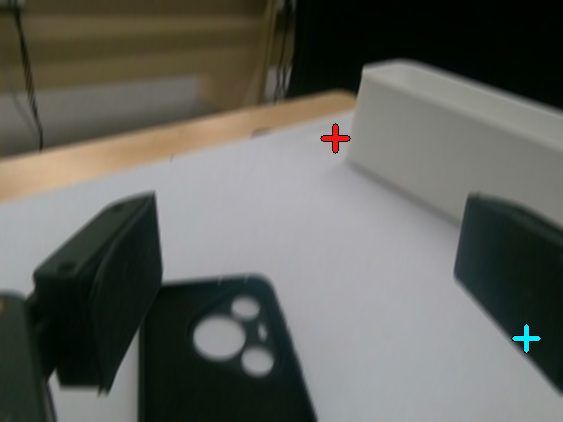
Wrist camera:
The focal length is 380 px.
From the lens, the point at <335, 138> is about 45 cm away.
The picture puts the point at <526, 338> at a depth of 8 cm.
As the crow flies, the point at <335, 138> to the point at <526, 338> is 38 cm.
